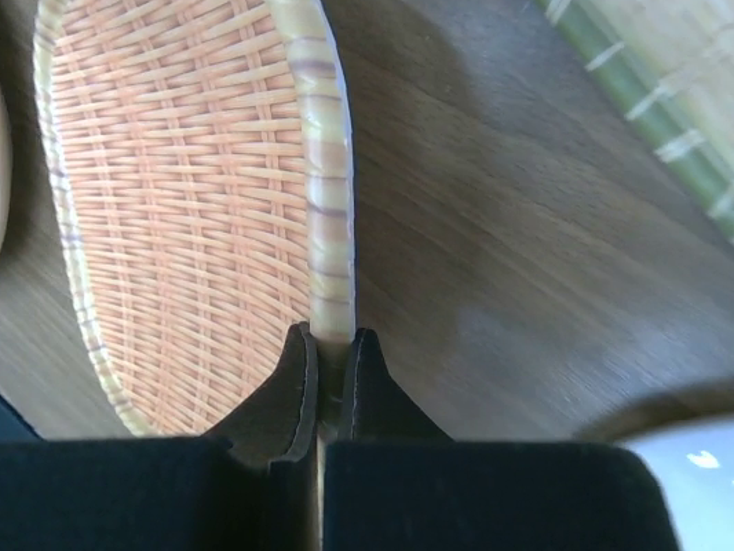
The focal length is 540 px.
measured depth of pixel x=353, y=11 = 18 centimetres
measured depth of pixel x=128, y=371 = 26 centimetres
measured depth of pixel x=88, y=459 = 3 centimetres
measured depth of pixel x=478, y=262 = 19 centimetres
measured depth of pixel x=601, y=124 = 16 centimetres
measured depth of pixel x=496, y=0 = 16 centimetres
